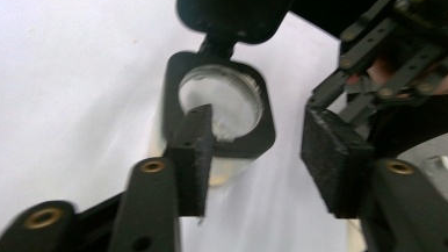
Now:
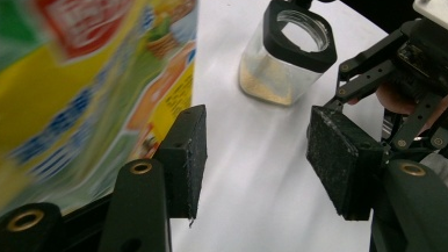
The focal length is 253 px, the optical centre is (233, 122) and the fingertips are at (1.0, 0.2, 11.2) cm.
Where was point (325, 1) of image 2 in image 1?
[254, 43]
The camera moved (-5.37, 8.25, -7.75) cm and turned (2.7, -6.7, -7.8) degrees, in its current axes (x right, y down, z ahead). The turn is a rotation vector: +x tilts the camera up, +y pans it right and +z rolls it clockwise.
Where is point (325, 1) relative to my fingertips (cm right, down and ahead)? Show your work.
In image 1: (254, 43)
Lens distortion: small
With the camera's turn undone = (254, 43) rotated by (-2.7, 6.7, 7.8) degrees = (294, 60)
Shift in y = 60 − 1 = 59 px
Pixels from centre = 60 − 122 = -62 px
Depth = (focal length × move down − pixels from centre × move ahead) / shift = (253 × 8.25 − (-62) × (-7.75)) / 59 = (2087.25 − 480.5) / 59 = 1606.75 / 59 = 27.2 cm
Right of the camera = (x − centre x) × depth / focal length = (325 − 233) × 27.2 / 253 = 9.9 cm
Down from the camera = (y − centre y) × depth / focal length = (1 − 122) × 27.2 / 253 = -13.0 cm
From the fingertips = (right, down, depth) − fingertips = (9.9, -13.0, 27.2) − (1.0, 0.2, 11.2) = (8.9, -13.2, 16.0) cm
Would closing now pinch that exact spot? no
